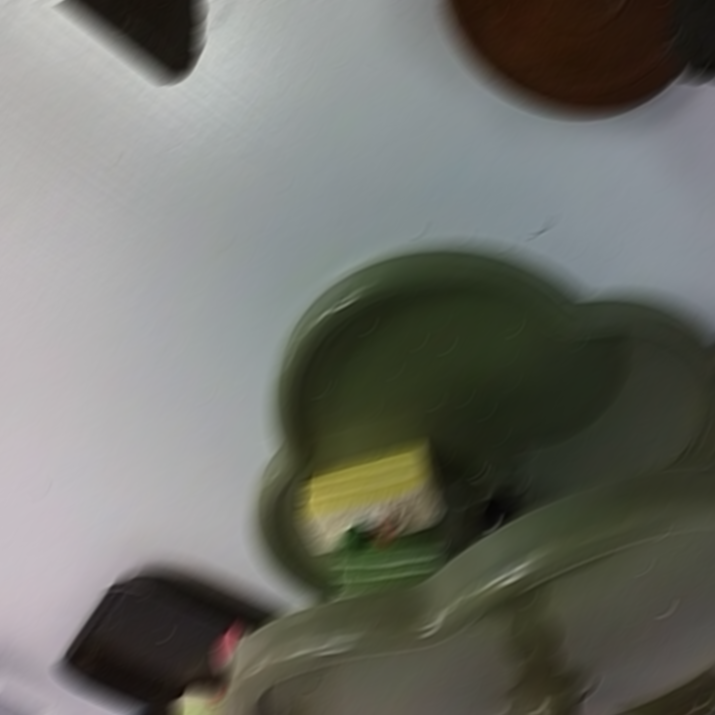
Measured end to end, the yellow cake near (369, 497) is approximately 0.067 m.
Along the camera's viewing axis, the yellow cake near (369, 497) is 0.263 m out.
